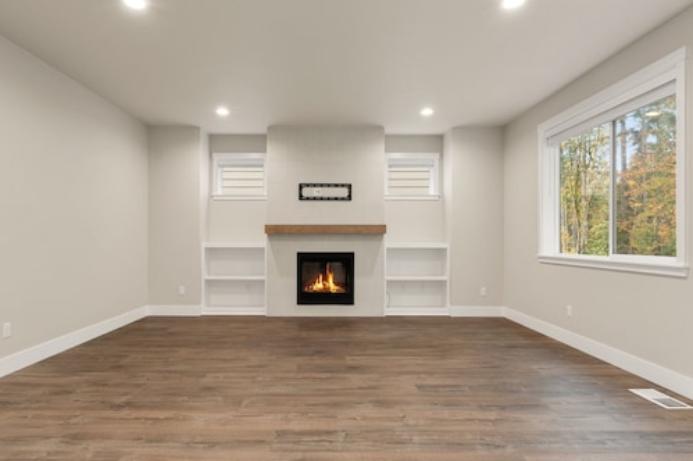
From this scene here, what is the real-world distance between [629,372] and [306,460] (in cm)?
281

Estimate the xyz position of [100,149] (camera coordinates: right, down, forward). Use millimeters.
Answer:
(-2788, -914, 4314)

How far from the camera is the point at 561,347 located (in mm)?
3975

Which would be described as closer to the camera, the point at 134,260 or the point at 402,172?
the point at 134,260

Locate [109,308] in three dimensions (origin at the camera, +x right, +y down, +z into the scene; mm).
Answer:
(-2804, 927, 4436)

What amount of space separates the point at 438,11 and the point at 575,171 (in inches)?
100

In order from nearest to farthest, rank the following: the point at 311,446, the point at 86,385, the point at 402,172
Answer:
the point at 311,446
the point at 86,385
the point at 402,172

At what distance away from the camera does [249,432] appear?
210cm

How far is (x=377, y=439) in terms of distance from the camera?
2.06 meters

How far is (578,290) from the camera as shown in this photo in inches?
157

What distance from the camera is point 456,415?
2.37 meters

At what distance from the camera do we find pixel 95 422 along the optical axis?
2.16m

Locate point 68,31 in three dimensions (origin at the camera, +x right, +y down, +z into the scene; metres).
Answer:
(-2.13, -1.52, 2.93)

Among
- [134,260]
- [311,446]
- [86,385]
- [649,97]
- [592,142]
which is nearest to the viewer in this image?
[311,446]

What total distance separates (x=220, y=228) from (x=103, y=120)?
6.83ft

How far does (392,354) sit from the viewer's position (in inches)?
145

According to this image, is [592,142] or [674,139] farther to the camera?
[592,142]

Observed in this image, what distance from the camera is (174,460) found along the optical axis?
180cm

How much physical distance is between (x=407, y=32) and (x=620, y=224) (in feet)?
8.27

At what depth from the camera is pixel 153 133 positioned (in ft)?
18.0

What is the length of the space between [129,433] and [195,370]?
1112 mm

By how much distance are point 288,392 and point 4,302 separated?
237 cm
